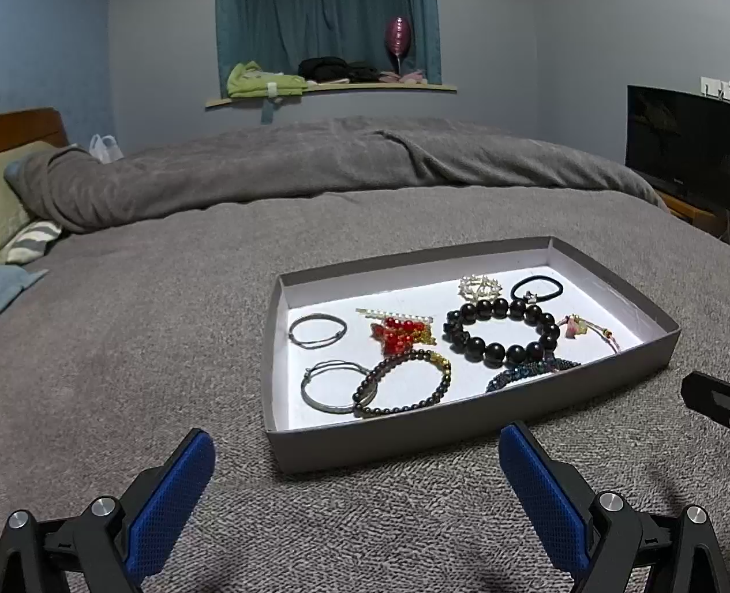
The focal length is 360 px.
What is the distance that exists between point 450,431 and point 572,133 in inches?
93.05

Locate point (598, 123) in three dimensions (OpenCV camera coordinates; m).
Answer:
(1.302, -1.010, 1.509)

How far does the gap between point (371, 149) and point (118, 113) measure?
6.817 ft

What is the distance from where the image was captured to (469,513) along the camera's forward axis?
138 millimetres

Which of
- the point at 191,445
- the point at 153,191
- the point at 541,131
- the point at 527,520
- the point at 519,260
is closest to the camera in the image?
the point at 191,445

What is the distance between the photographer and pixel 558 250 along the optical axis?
33.9cm

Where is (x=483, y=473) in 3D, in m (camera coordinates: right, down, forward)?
(0.061, 0.088, 0.157)

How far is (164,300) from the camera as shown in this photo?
354mm

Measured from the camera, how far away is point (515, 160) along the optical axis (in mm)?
741

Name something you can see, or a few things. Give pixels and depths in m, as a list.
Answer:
- grey bedspread (138, 318): 0.324 m

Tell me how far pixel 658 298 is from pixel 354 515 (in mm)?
371

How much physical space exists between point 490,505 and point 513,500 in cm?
1.2

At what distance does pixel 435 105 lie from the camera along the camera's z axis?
211.0cm

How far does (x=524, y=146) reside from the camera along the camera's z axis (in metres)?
0.765

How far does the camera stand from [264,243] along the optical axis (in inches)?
19.29

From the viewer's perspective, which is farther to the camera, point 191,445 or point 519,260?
point 519,260

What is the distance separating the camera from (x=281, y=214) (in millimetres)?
613

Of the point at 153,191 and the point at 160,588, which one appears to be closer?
the point at 160,588
